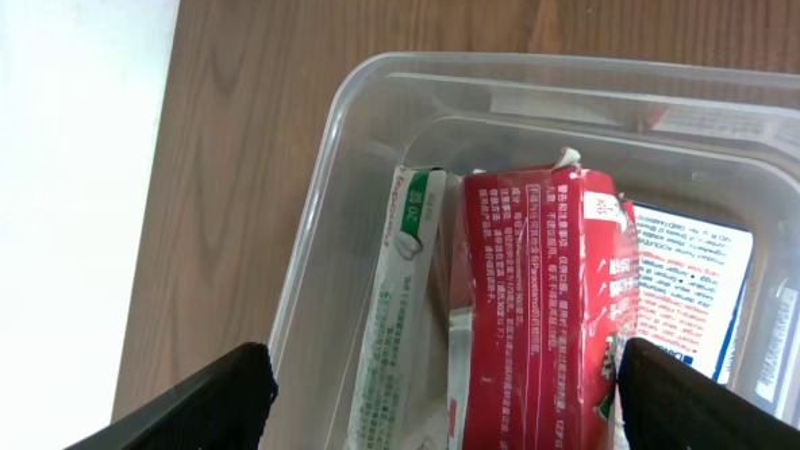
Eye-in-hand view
1. Which sideways direction is away from the red box located at column 550, row 231 for the gripper, left or right?
Left
2. Does 8 inches of forward motion overshoot the container located at column 727, row 146, in terms of where the gripper's fingertips end up? Reply YES or NO.
YES
3. Would the gripper be described as being to the right of the container located at column 727, row 146? Reply YES or NO.
NO
4. In the image, does the container located at column 727, row 146 appear up or down from the red box located at column 550, row 231?
Up
